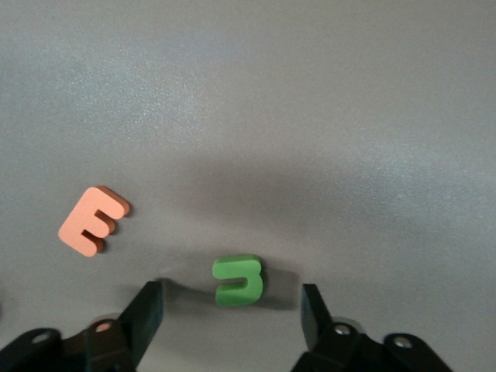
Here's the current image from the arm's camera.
(1) Find the offset of the orange letter from the fingertip point, expressed in the gripper frame. Give it in centimeters. Just the number. Positive means right and down and forward.
Solution: [-6.6, -4.8, -1.9]
